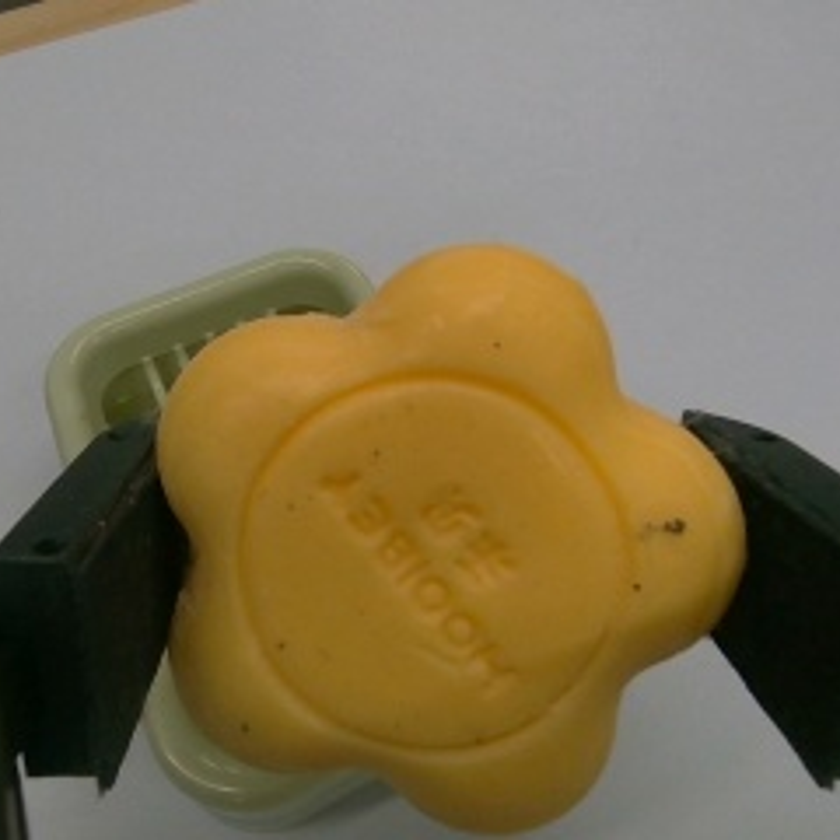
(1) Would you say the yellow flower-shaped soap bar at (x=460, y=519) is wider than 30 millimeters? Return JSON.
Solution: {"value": true}
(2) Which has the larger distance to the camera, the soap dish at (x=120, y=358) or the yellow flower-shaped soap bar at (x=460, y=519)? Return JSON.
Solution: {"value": "soap dish"}
